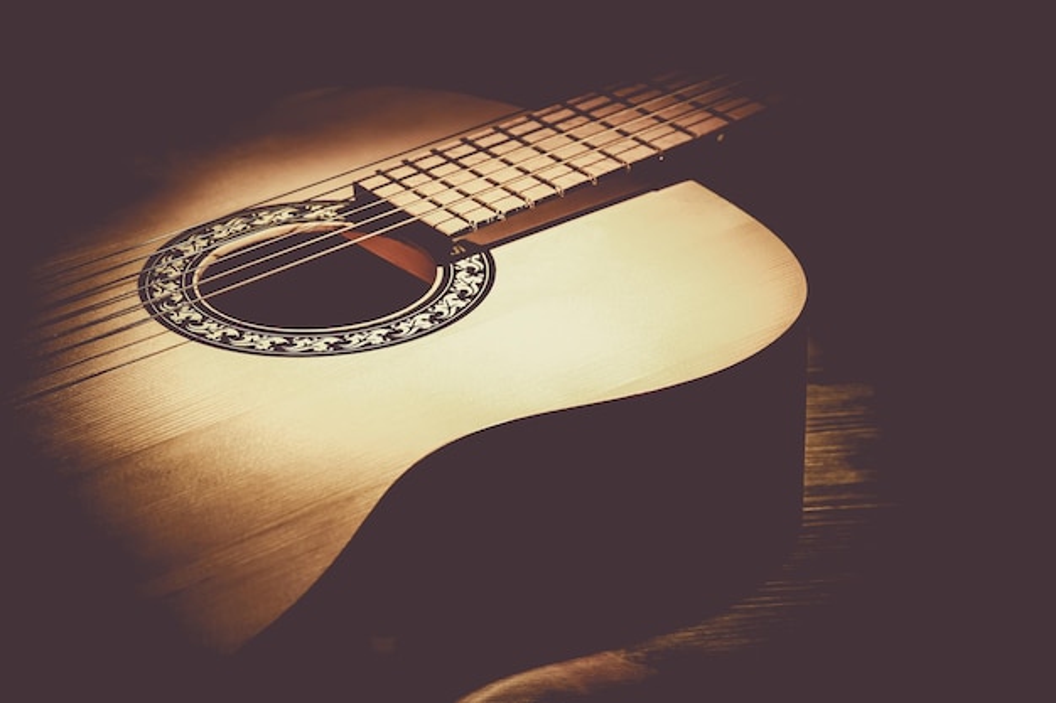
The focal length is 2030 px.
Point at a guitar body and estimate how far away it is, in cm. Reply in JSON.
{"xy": [444, 427], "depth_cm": 66.8}
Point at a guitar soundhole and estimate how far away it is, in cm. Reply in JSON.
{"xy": [304, 285], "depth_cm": 77.9}
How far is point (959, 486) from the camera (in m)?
0.842
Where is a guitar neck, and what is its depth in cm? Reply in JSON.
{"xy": [554, 157], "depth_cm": 79.5}
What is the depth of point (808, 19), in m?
0.919
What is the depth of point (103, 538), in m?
0.625
